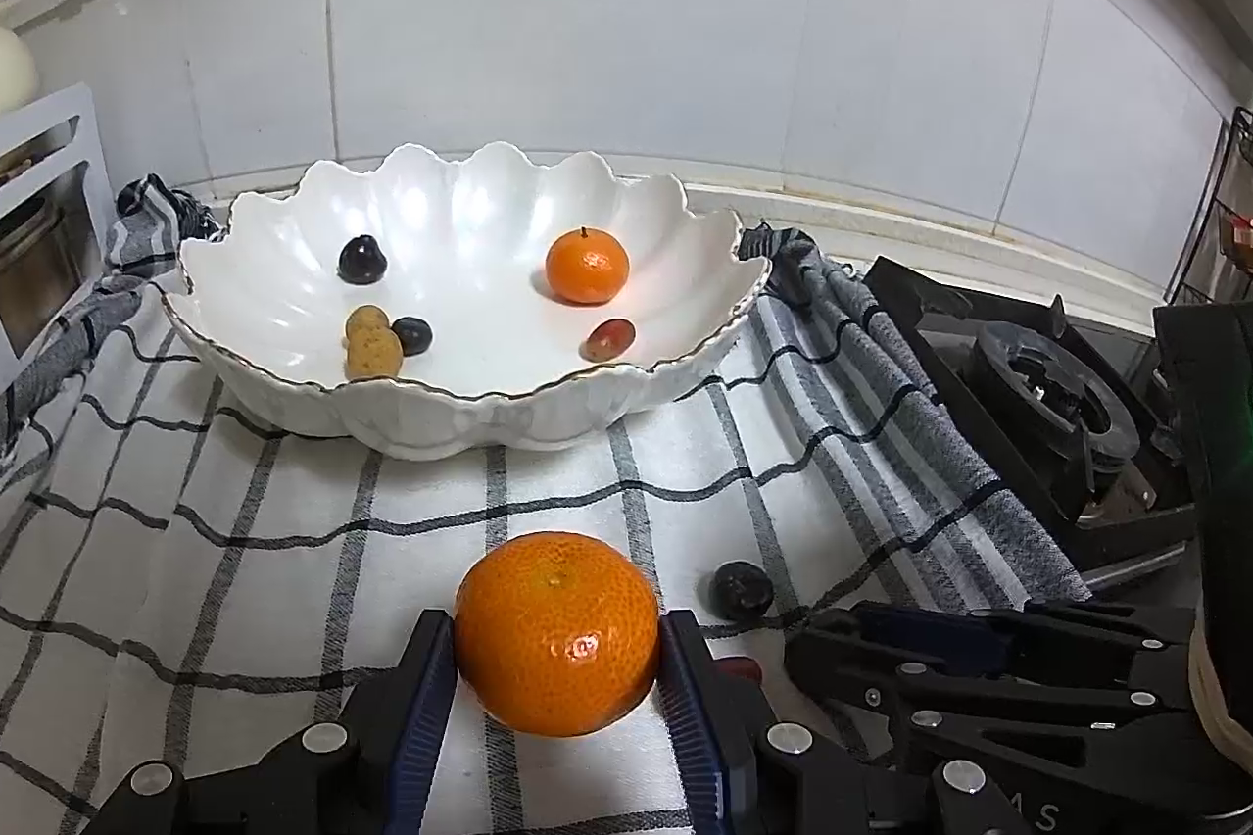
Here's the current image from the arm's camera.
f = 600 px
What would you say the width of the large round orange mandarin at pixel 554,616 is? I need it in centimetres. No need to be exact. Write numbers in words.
four centimetres
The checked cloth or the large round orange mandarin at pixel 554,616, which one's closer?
the large round orange mandarin
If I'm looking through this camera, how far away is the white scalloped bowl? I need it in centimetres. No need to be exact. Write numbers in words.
thirty-seven centimetres
